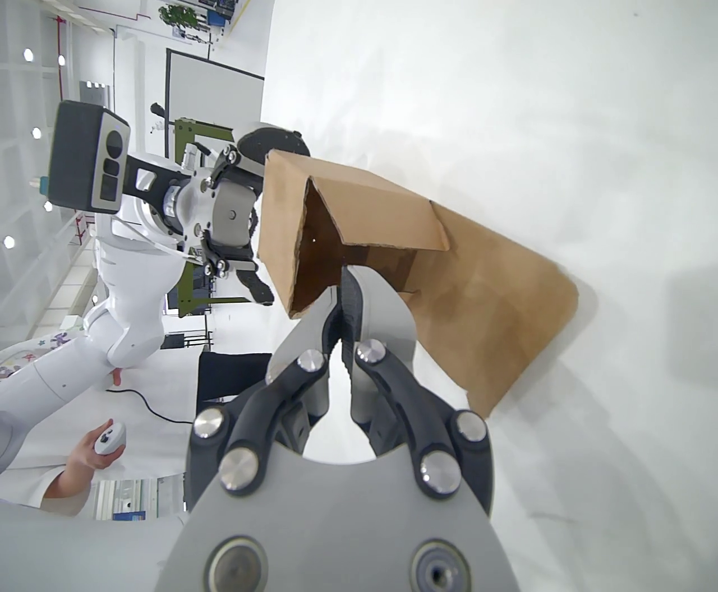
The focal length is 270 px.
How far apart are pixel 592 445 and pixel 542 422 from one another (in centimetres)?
1.9

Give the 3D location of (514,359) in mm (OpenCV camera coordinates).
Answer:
(72, 36, 119)

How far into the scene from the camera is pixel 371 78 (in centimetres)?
20.7

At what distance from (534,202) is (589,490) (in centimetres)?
11.8

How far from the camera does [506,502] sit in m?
0.12

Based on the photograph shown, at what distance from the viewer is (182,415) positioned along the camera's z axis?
0.71 meters

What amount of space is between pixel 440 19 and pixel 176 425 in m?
0.95

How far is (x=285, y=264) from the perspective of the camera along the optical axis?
0.15 m

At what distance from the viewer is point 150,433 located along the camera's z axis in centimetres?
66.6

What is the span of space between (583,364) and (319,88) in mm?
337

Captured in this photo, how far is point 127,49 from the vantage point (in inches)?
162.12

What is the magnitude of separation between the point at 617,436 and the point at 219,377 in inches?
35.93

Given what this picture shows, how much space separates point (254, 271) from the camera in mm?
228

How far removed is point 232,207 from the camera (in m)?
0.23

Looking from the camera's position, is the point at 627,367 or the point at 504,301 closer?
the point at 627,367

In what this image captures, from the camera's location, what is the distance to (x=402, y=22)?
172 mm

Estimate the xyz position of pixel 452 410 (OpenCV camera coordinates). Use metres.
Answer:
(0.027, 0.035, 0.072)

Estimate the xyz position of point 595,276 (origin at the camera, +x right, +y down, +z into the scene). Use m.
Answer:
(0.088, -0.002, 0.093)

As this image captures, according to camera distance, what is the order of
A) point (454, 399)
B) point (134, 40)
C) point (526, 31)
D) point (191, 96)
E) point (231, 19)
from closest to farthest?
1. point (526, 31)
2. point (454, 399)
3. point (191, 96)
4. point (231, 19)
5. point (134, 40)

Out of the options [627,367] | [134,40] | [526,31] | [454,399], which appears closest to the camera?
[627,367]

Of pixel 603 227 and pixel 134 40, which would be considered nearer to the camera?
pixel 603 227

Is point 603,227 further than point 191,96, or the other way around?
point 191,96

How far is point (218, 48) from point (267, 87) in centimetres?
506.2
